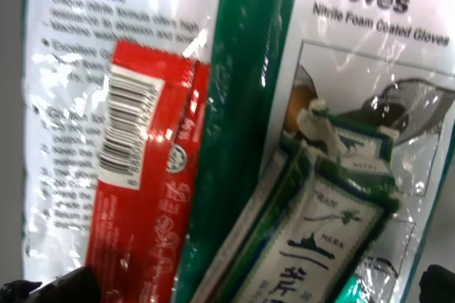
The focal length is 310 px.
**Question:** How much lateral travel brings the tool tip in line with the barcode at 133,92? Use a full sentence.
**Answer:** Measured left/right from the fingertips, the barcode at 133,92 sits 3.4 cm left.

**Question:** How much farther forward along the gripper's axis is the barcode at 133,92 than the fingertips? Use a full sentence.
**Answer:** The forward offset of the barcode at 133,92 from the gripper's fingertips along the gripper's pointing direction is 1.6 cm.

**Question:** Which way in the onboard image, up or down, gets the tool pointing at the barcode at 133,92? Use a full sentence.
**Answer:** In image space, the end effector points at the barcode at 133,92 after moving up.

